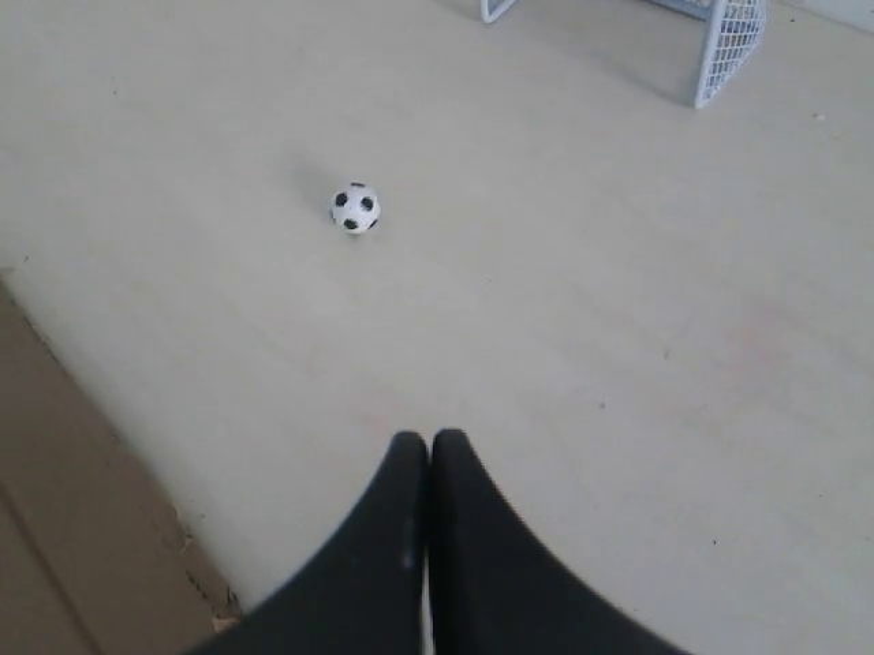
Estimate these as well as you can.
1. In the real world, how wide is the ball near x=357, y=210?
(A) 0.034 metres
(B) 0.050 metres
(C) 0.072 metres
(A)
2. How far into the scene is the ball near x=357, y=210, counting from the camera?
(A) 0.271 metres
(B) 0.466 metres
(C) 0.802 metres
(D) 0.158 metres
(B)
